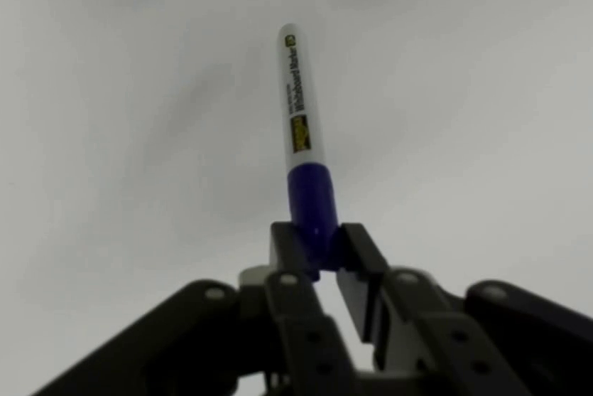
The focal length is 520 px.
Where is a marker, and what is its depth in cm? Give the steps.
Location: (311, 193)
Edge pixels: (285, 150), (322, 144)
Apparent span = √((322 - 285)² + (150 - 144)²) = 37 px
Physical span ≈ 1.3 cm
Depth = focal length · physical span / apparent span = 520 · 1.3 / 37 = 18.3 cm
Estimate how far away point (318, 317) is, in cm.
10.4
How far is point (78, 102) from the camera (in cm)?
32.4
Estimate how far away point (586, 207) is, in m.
0.386
